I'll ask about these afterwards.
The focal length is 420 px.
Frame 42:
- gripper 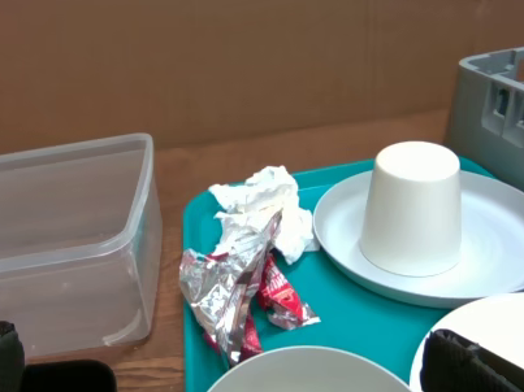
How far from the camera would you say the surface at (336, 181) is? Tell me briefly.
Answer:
Roughly 18.2 inches from the viewpoint.
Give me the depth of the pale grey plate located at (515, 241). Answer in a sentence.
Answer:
It's about 14.1 inches away.
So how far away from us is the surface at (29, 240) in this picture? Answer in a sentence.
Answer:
It's 16.6 inches away.
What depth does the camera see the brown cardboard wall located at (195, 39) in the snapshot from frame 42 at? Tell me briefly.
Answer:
Around 21.8 inches.
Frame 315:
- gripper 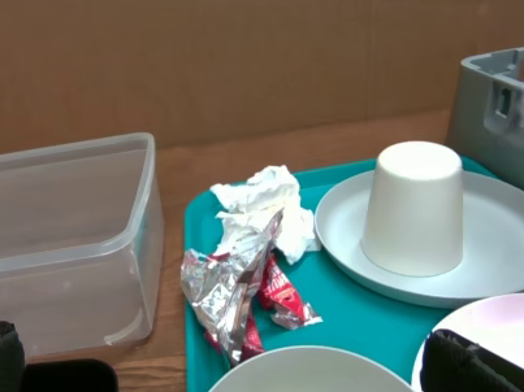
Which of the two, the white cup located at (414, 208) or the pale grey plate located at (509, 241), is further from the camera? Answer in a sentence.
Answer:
I think the pale grey plate.
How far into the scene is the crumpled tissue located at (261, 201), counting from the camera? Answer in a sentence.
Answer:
The crumpled tissue located at (261, 201) sits about 14.5 inches away.
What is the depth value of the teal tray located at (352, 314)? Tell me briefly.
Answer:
About 12.2 inches.
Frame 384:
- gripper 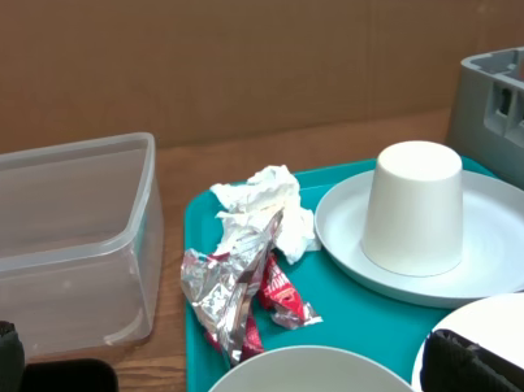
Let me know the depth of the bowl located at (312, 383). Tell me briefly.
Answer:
Estimated at 9.1 inches.
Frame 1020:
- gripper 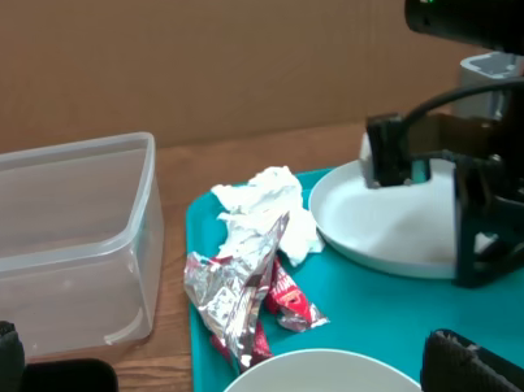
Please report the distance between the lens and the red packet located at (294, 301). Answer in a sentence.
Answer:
I'd estimate 12.0 inches.
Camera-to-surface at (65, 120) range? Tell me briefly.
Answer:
Somewhere near 23.4 inches.
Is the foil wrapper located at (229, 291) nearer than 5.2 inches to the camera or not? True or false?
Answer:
False
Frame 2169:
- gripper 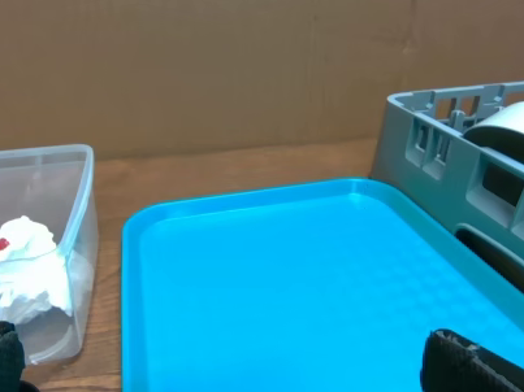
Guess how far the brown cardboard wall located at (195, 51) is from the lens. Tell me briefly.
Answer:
Looks like 22.0 inches.
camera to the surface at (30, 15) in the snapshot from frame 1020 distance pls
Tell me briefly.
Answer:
Maybe 20.6 inches.
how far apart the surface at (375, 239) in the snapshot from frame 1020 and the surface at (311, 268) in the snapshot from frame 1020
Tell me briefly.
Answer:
Estimated: 2.6 inches.
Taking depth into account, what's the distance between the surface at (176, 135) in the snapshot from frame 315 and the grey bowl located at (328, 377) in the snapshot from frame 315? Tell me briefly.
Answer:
Straight line: 18.1 inches.
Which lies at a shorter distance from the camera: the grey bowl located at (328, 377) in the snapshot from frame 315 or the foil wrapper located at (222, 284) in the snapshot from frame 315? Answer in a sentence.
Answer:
The grey bowl is nearer.
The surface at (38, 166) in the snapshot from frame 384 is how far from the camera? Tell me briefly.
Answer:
Maybe 15.3 inches.
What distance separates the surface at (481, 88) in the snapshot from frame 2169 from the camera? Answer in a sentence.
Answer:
It's roughly 21.3 inches from the lens.
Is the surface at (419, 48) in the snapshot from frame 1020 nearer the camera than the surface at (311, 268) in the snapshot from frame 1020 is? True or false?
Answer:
False
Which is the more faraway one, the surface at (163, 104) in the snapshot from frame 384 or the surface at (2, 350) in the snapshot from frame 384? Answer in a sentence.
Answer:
The surface at (163, 104) in the snapshot from frame 384 is farther.
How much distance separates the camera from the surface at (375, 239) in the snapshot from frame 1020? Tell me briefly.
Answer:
14.9 inches.
